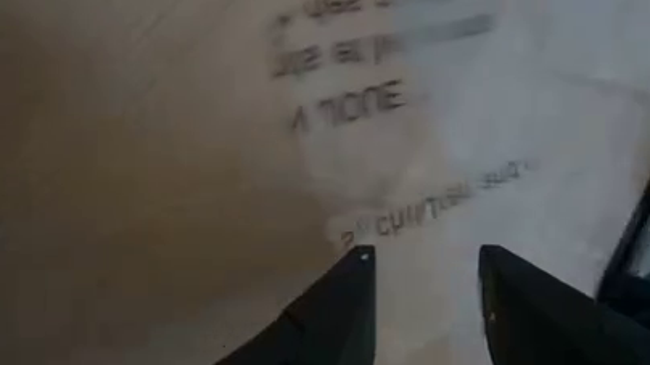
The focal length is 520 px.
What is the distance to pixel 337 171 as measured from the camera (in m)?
0.12

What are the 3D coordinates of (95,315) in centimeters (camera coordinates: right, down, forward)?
(-4.0, 2.4, 9.7)

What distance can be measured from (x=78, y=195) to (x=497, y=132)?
105 mm

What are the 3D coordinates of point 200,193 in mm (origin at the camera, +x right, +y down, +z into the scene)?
(-23, 2, 101)

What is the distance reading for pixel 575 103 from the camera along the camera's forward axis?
6.33 inches

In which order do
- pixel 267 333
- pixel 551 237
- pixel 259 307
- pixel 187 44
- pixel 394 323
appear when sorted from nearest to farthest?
pixel 267 333 < pixel 187 44 < pixel 259 307 < pixel 394 323 < pixel 551 237

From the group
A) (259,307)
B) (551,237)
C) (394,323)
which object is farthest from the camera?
(551,237)

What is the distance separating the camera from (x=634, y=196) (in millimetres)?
198

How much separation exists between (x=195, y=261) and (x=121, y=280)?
0.01 metres

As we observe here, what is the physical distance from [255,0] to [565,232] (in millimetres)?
133

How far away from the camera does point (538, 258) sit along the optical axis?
0.17m

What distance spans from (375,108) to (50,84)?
0.06 m

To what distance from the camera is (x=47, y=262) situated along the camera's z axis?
0.09m

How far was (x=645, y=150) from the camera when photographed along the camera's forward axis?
0.20 meters

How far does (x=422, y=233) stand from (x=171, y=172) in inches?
2.63

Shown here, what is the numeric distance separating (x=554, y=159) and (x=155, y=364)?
128 mm

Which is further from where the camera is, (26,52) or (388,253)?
(388,253)

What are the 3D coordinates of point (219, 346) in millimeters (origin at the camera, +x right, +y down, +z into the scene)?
(-21, 34, 111)

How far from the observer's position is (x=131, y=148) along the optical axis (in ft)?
0.30

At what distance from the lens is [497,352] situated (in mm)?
91

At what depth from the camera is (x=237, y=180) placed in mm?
104

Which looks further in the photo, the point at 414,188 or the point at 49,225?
the point at 414,188

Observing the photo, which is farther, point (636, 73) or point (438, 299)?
point (636, 73)
